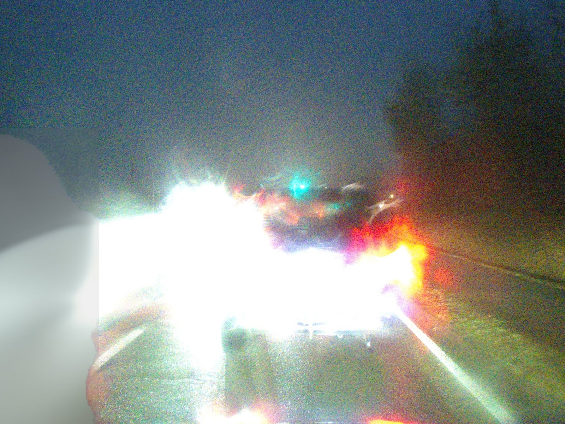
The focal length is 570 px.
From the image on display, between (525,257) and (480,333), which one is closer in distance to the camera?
(480,333)

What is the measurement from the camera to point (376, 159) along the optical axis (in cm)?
536

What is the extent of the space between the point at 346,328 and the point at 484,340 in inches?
79.8

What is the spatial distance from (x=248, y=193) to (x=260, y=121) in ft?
2.35

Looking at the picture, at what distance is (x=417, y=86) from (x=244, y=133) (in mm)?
33564

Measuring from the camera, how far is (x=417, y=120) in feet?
120

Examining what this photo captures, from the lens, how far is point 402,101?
36.7m

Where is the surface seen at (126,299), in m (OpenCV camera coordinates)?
(-2.55, 1.37, 9.50)

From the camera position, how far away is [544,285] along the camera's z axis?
11.0 meters

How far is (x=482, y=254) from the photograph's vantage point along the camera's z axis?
1957 cm

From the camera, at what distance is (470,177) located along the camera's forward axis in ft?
95.6

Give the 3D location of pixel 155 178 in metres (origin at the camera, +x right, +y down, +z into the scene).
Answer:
(-6.10, -1.53, 27.76)

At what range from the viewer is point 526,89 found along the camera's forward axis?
64.9ft

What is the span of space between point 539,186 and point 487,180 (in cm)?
524

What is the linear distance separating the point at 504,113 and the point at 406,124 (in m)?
12.0

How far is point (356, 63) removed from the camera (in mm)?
4920

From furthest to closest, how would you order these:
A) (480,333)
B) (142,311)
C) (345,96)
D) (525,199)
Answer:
(525,199), (142,311), (480,333), (345,96)

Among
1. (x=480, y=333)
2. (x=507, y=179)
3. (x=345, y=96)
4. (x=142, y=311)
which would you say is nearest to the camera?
(x=345, y=96)

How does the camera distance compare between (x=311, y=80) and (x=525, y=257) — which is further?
(x=525, y=257)

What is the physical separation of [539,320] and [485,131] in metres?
18.8

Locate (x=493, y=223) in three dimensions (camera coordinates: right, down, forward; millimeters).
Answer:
(8911, 481, 23696)

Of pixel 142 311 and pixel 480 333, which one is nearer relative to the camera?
pixel 480 333

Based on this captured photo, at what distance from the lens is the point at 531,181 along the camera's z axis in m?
21.5
